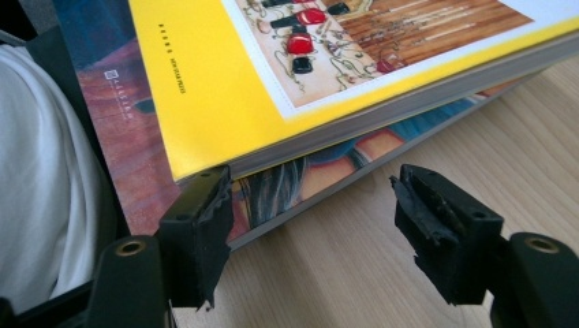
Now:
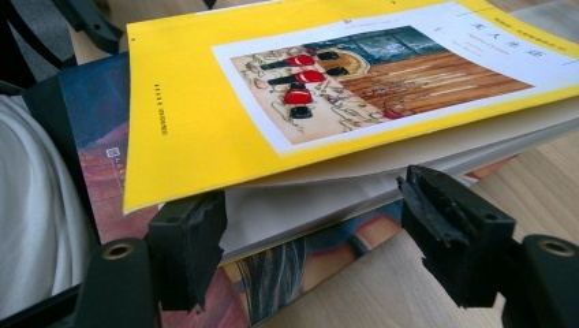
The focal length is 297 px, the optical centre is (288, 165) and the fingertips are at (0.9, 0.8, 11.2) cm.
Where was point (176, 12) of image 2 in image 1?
out of view
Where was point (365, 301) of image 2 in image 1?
[367, 226]
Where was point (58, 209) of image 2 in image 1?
[68, 148]
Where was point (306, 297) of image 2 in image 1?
[305, 215]
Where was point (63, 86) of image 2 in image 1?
[58, 13]
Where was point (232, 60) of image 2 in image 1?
out of view
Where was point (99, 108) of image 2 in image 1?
[95, 34]
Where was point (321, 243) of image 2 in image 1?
[321, 157]
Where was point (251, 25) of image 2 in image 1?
out of view
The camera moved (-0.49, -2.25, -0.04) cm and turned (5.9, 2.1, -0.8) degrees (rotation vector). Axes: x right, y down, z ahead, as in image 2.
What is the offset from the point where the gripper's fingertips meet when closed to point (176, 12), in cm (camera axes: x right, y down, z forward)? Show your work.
In image 1: out of view, so can't triangulate
Depth by eye: about 27.6 cm
Right of the camera = (x - centre x) * depth / focal length = (176 - 288) * 27.6 / 297 = -10.4 cm
Down from the camera = (y - centre y) * depth / focal length = (12 - 165) * 27.6 / 297 = -14.2 cm
Offset = (right, down, depth) - fingertips = (-10.4, -14.2, 27.6) - (0.9, 0.8, 11.2) = (-11.3, -15.0, 16.4) cm
Between the fingers? no
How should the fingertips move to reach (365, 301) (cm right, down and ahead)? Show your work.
In image 1: (367, 226)
Lens distortion: small
Corrected for the turn = (367, 226) rotated by (-5.9, -2.1, 0.8) degrees = (356, 259)
Shift in y = 259 - 301 = -42 px
Pixels from centre = 259 - 165 = 94 px
Depth = (focal length * move down - pixels from centre * move ahead) / shift = (297 * (-2.25) - 94 * (-0.04)) / (-42) = (-668.25 - (-3.76)) / (-42) = -664.49 / (-42) = 15.8 cm
Right of the camera = (x - centre x) * depth / focal length = (365 - 288) * 15.8 / 297 = 4.1 cm
Down from the camera = (y - centre y) * depth / focal length = (301 - 165) * 15.8 / 297 = 7.2 cm
Offset = (right, down, depth) - fingertips = (4.1, 7.2, 15.8) - (0.9, 0.8, 11.2) = (3.2, 6.4, 4.6) cm
Between the fingers? no
